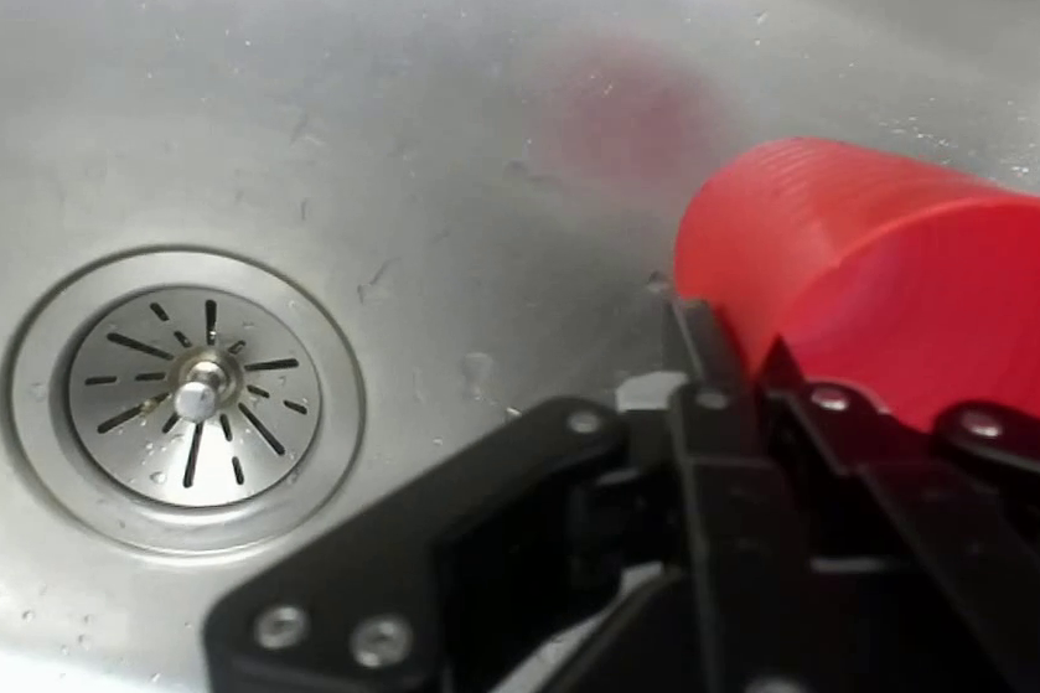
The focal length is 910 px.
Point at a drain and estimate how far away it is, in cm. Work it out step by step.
Location: (184, 399)
Endpoints: (9, 411), (360, 391)
Size in the image = √((360 - 9)² + (411 - 391)²) = 352 px
Physical size ≈ 11.8 cm
Depth = focal length × physical size / size in the image = 910 × 11.8 / 352 = 30.5 cm
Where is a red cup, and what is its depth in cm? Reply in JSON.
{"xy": [943, 288], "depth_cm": 20.1}
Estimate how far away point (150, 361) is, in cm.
31.2
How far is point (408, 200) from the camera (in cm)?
30.3
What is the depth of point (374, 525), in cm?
9.9
